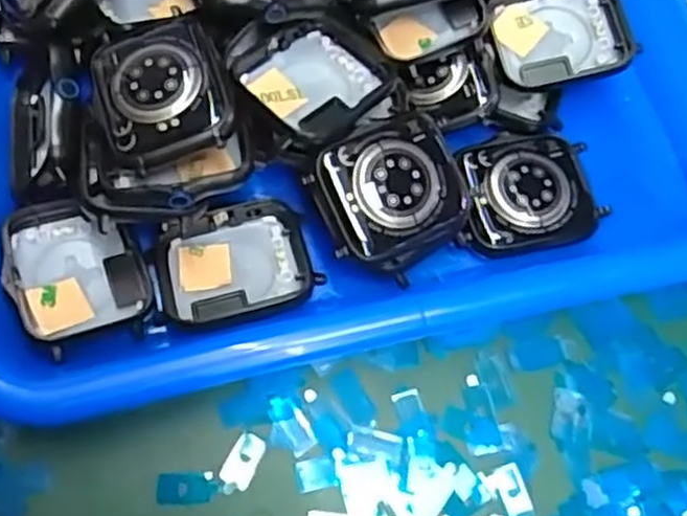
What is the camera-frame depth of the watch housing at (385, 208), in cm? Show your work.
Opposite edges: (334, 143), (404, 283)
True span across the view ≈ 4.5 cm
Span in pixels = √((404 − 334)² + (283 − 143)²) = 157 px
Focal length ≈ 770 px
Distance from the camera = focal length × true span ÷ span in pixels = 770 × 4.5 ÷ 157 = 22.1 cm
